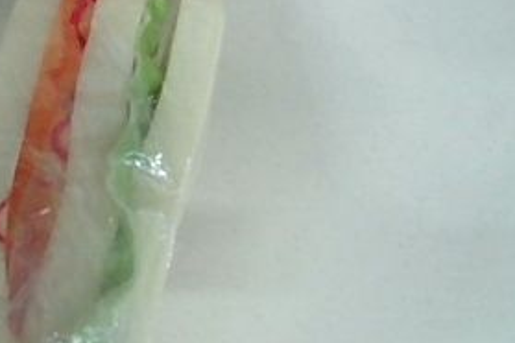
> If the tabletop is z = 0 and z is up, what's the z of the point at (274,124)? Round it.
It's 0 inches up.
